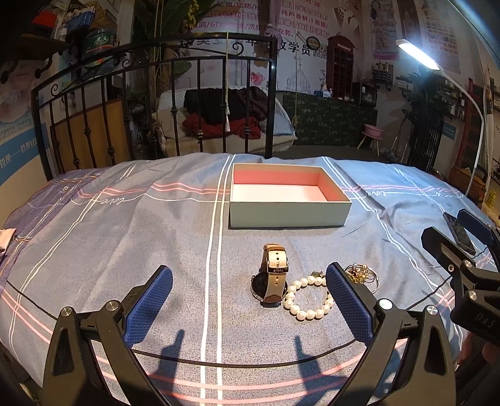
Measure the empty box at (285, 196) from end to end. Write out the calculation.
True span ≈ 22.1 cm
Opposite edges: (229, 196), (347, 196)
Span in the image = 347 − 229 = 118 px
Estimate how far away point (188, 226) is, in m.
0.284
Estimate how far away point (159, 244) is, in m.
0.244
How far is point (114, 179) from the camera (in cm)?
40.9
